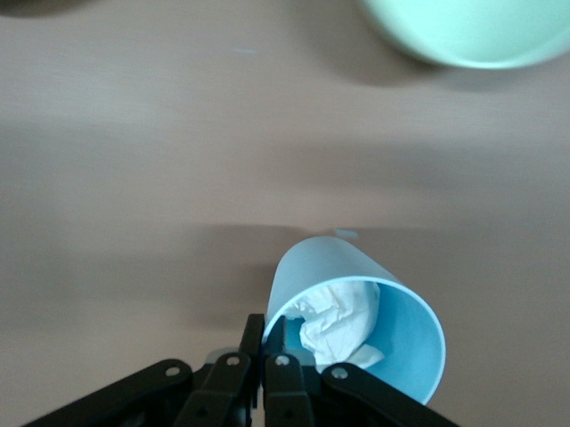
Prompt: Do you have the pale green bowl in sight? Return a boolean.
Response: True

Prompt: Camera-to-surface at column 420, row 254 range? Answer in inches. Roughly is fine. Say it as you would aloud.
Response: Ten inches.

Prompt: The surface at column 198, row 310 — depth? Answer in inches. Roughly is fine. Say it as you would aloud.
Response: Ten inches.

